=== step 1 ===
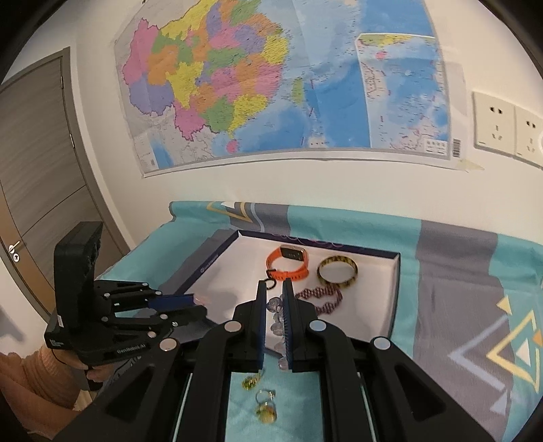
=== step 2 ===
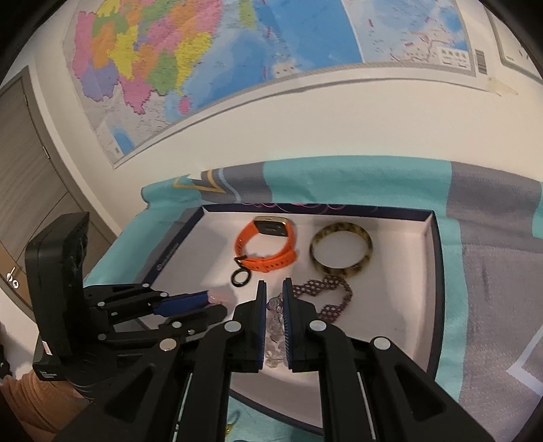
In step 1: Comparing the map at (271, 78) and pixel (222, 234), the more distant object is pixel (222, 234).
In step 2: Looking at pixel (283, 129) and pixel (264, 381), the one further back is pixel (283, 129).
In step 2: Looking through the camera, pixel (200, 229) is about 11.3 inches away.
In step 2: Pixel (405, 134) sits 7.1 inches from the camera.
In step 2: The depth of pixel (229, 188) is 13.6 inches.
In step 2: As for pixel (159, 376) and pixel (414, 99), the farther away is pixel (414, 99).
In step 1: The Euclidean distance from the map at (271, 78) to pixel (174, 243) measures 16.8 inches.
